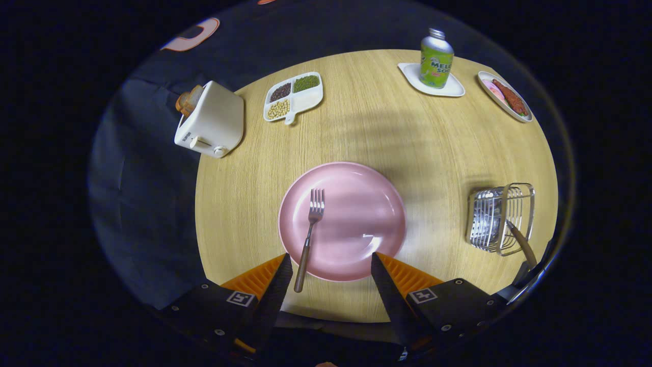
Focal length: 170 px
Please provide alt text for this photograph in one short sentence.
A gripper reaches toward a fork on a pink plate, with food items and containers arranged around the table.

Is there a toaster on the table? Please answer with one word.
Yes

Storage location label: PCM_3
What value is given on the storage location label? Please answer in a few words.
PCM_3

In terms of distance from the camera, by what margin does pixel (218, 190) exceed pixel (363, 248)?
0.137 metres

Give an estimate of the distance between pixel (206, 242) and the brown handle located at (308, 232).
0.382 metres

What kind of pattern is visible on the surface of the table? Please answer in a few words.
Light wood grain

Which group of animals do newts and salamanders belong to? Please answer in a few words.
Amphibians

